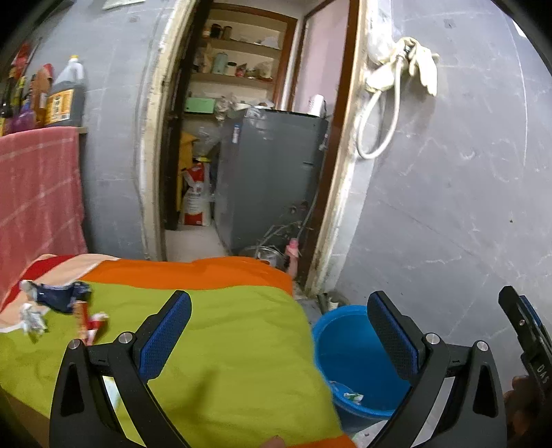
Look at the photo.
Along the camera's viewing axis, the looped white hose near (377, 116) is six hundred ninety-nine millimetres out.
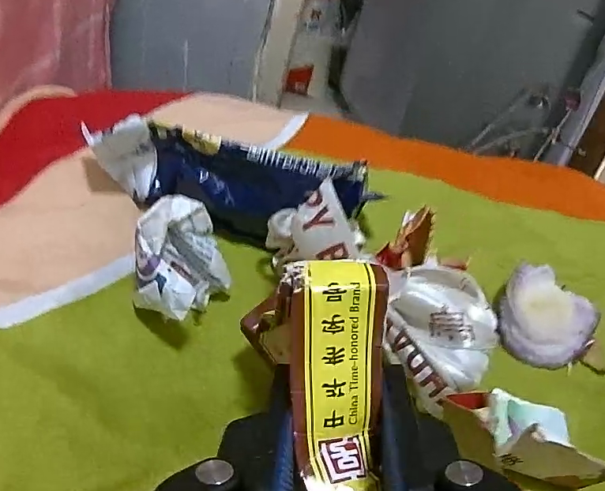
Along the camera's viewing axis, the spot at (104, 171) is two hundred five millimetres out.
